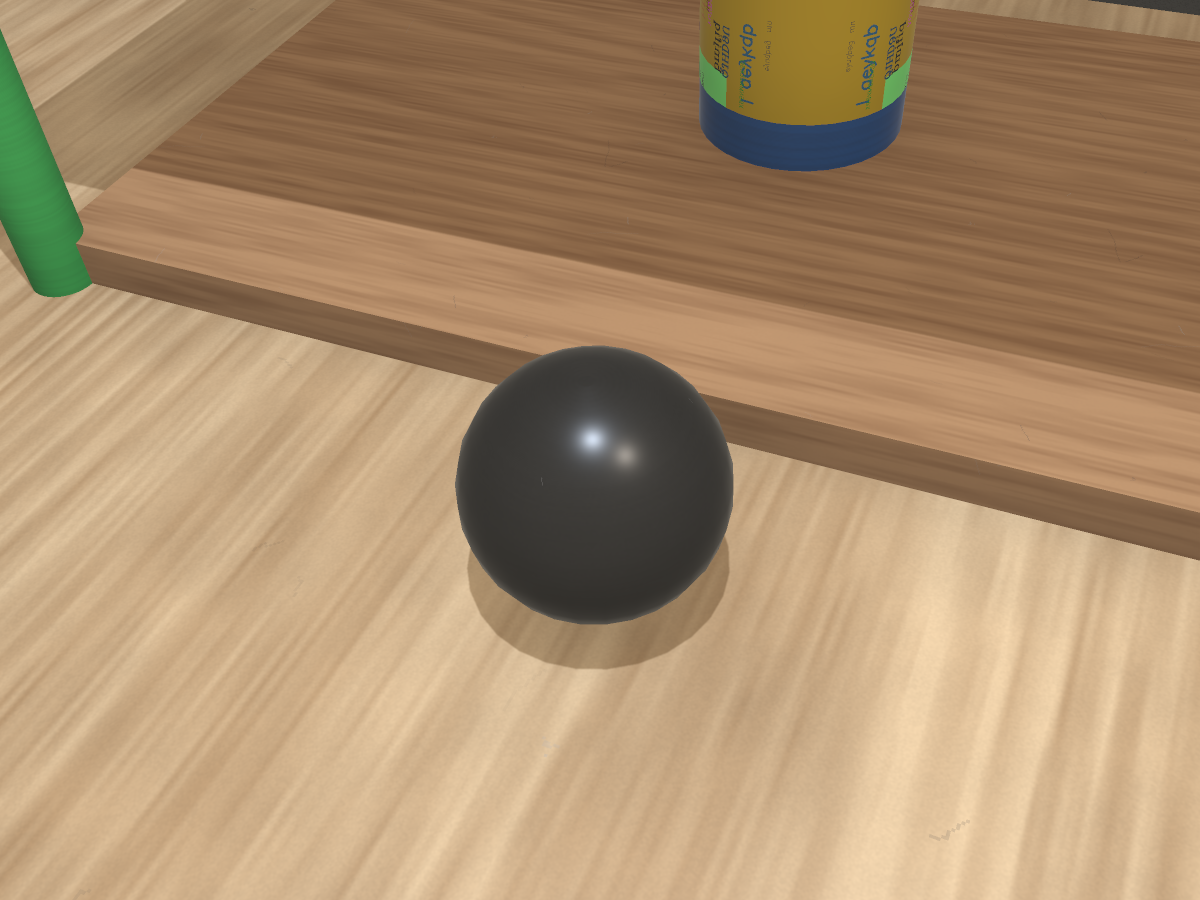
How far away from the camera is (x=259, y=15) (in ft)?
1.560

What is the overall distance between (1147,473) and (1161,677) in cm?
4.6

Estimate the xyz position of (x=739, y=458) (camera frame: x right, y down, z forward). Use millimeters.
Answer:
(34, 2, 293)

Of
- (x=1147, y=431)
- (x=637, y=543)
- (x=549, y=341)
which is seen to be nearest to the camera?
(x=637, y=543)

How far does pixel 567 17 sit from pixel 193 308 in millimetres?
175

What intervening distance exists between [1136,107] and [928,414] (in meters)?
0.157

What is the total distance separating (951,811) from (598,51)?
282 mm

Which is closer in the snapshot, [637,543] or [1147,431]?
[637,543]

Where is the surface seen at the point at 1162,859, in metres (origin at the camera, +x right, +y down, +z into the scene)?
(0.100, 0.073, 0.218)

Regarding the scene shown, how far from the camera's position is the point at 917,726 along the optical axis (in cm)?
23.9

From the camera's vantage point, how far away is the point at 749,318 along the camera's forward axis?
1.011ft

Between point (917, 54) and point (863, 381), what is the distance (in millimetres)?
163

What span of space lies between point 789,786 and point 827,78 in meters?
0.196

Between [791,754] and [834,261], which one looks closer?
[791,754]

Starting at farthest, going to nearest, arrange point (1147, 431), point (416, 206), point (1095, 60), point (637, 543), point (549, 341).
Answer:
1. point (1095, 60)
2. point (416, 206)
3. point (549, 341)
4. point (1147, 431)
5. point (637, 543)

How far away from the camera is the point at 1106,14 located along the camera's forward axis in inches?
17.40

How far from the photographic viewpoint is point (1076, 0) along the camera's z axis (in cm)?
45.1

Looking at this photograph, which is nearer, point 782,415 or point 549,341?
point 782,415

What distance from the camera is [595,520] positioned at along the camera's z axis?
222mm

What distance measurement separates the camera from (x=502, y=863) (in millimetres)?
223

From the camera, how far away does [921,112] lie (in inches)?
14.72

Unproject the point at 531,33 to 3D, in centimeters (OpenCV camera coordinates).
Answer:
(-2.4, -14.4, 42.3)

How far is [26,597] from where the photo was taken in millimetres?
273
